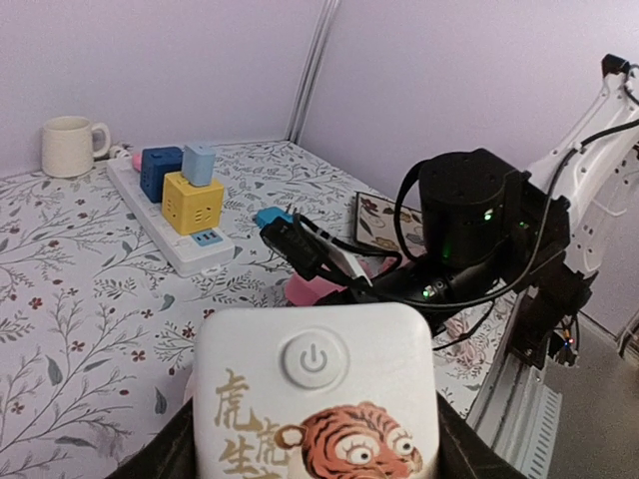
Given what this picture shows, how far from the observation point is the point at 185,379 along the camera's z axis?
0.894 ft

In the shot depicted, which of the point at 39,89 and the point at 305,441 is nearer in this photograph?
the point at 305,441

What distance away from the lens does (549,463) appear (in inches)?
10.42

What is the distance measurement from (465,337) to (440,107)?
20.38 inches

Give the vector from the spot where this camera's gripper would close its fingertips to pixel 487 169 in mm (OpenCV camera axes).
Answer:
(110, -94, 104)

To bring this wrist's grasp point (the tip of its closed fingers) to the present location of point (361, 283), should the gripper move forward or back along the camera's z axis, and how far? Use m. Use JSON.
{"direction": "forward", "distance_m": 0.120}

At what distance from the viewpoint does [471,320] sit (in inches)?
18.25

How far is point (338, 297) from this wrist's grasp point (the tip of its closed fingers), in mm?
127

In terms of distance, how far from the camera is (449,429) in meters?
0.065

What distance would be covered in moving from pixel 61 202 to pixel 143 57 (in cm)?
32.3

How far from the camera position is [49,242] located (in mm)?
343

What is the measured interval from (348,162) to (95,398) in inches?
31.55

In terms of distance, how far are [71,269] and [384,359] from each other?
0.394 metres

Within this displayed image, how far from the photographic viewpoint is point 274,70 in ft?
2.644

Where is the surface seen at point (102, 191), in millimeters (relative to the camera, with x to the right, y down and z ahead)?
(-346, -71, 474)

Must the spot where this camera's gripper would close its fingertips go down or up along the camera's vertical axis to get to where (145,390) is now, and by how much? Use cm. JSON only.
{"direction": "down", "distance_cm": 8.3}

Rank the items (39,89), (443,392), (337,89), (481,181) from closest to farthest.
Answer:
(481,181) < (443,392) < (39,89) < (337,89)

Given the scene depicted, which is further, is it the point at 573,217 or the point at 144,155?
the point at 144,155

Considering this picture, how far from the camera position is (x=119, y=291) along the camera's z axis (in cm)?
32.8

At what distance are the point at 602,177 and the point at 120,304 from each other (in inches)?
19.43

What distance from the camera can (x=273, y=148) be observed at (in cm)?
84.8

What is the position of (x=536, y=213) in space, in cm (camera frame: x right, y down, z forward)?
(17.9, -1.8, 23.8)

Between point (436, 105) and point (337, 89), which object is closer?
point (436, 105)

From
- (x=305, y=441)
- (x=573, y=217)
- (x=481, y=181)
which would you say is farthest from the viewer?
(x=573, y=217)

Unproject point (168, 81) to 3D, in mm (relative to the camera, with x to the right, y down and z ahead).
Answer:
(-307, -318, 611)

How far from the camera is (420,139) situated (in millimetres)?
752

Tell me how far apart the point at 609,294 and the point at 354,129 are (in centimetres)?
74.2
